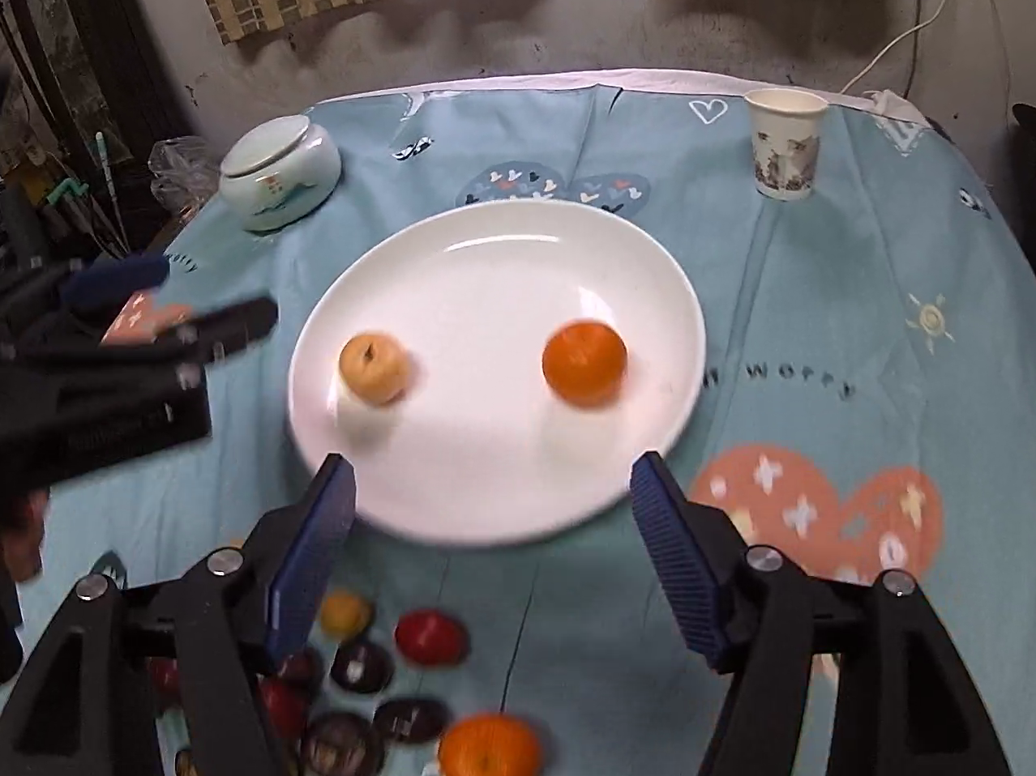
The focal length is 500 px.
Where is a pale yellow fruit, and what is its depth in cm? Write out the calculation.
Location: (374, 362)
Opposite edges: (351, 339), (399, 395)
Size in the image = √((399 - 351)² + (395 - 339)²) = 74 px
Physical size ≈ 4.6 cm
Distance from the camera = focal length · physical size / size in the image = 500 · 4.6 / 74 = 31.1 cm
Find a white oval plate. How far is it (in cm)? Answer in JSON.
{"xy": [477, 457], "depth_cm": 26.7}
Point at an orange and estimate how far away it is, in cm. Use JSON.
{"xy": [491, 756], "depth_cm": 14.7}
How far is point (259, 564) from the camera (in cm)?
7.6
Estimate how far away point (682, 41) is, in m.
0.841
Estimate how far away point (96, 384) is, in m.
0.090
